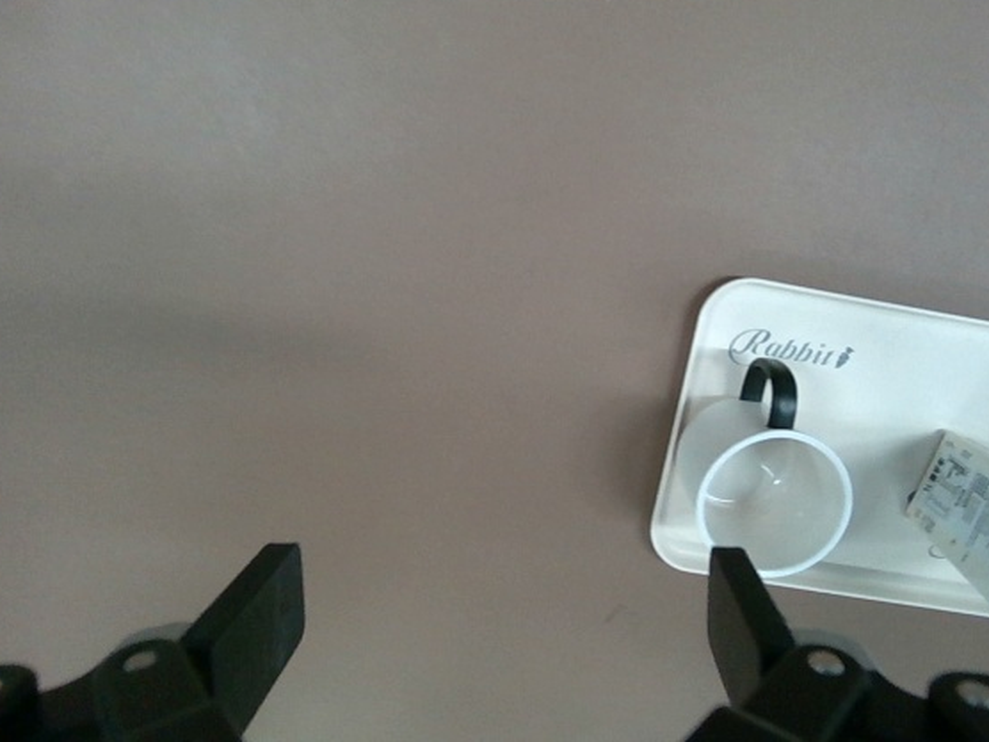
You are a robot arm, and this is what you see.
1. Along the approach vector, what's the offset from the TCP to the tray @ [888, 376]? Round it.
13 inches
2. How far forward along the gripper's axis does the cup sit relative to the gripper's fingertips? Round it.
13 inches
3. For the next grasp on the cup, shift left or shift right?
right
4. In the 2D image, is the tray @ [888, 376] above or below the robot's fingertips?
above
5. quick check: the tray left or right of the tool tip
right
